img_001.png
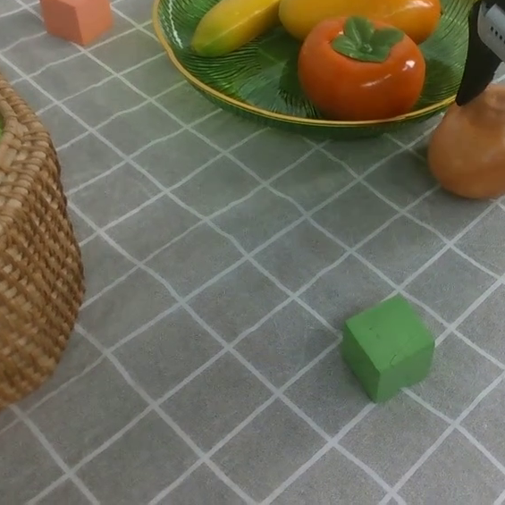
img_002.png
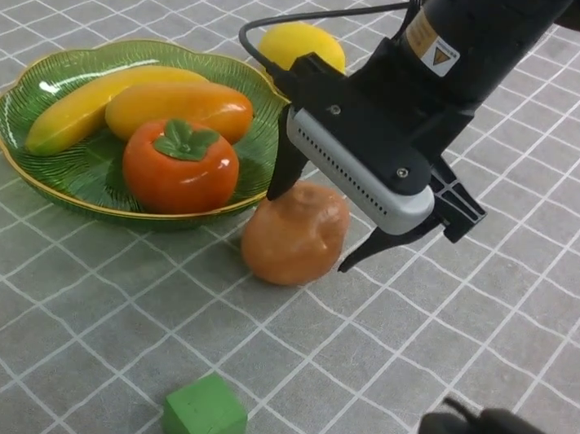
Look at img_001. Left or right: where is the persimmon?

Right

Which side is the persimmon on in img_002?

Left

